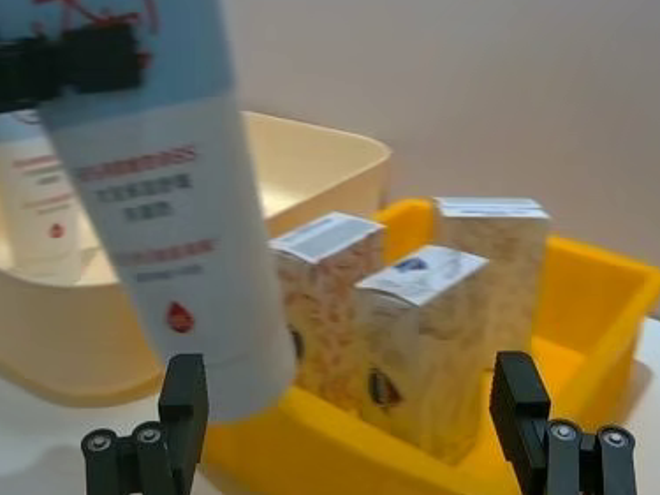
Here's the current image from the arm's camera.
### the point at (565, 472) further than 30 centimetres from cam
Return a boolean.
false

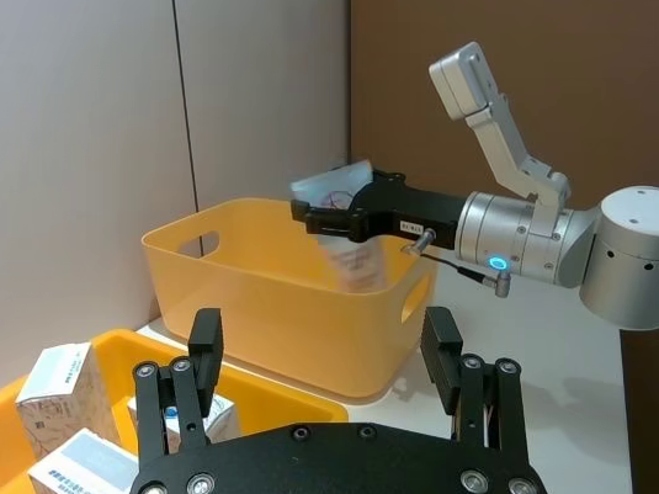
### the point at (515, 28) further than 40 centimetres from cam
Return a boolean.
true

